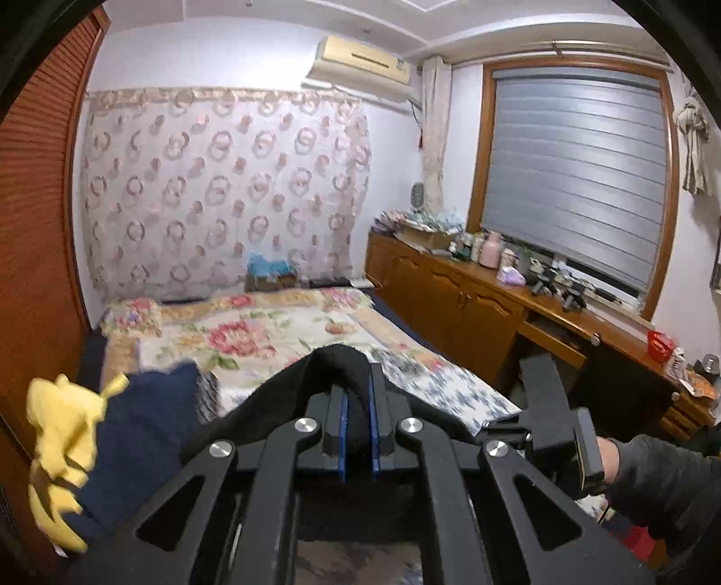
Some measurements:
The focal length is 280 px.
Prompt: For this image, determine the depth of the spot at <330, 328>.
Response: 124.8 cm.

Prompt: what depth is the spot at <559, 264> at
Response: 142.7 cm.

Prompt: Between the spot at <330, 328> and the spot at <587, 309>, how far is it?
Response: 143.2 cm.

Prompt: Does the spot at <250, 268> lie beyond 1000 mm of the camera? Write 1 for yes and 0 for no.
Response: 1

